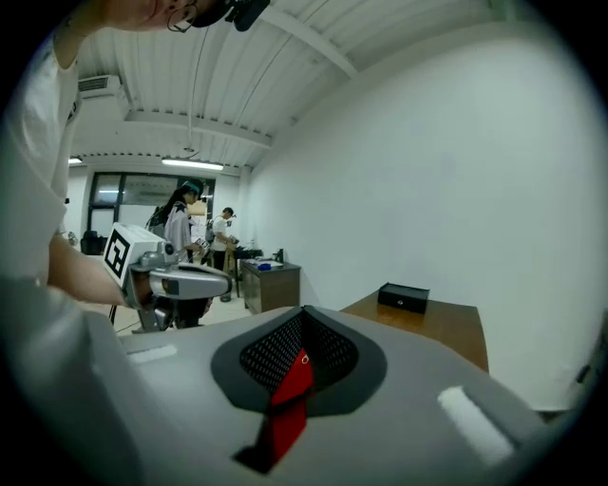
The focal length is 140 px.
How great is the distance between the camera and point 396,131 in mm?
727

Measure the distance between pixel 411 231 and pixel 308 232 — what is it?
0.951 m

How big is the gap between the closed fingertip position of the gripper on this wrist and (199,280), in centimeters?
12.4

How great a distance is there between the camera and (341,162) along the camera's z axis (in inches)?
43.84

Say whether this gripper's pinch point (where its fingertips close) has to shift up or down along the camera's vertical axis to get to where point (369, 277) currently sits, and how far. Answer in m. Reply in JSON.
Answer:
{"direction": "down", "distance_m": 0.217}

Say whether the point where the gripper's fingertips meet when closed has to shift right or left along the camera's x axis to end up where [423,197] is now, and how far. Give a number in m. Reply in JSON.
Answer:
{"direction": "right", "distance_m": 0.674}

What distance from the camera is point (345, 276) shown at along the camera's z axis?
1.101 metres

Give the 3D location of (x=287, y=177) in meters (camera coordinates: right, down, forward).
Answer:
(-0.229, -0.827, 1.812)

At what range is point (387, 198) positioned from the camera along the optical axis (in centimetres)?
83.5

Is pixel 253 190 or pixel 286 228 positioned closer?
pixel 286 228

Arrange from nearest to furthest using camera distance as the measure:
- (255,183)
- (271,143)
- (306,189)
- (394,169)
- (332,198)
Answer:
(394,169) < (332,198) < (306,189) < (271,143) < (255,183)

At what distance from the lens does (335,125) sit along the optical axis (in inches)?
44.74

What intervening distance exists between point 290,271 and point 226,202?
120.39 inches

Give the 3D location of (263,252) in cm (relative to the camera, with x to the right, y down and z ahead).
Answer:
(-71.3, 22.5, 243.5)

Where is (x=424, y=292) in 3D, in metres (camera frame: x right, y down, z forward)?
(0.585, 0.263, 0.558)

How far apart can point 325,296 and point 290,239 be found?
2.626ft

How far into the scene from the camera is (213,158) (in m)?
2.821

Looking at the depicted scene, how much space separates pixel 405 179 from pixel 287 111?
1903mm

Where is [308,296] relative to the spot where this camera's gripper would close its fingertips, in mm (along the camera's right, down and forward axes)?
(46, 563, 1363)

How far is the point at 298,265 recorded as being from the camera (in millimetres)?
1605

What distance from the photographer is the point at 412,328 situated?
0.409m

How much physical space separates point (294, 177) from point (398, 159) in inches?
48.03

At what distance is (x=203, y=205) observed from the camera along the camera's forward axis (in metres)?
3.292

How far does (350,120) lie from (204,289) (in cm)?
149.1

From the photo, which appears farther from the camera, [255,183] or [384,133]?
[255,183]

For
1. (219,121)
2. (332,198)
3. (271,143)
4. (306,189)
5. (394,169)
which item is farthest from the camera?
(271,143)

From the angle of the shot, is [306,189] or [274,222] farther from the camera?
[274,222]
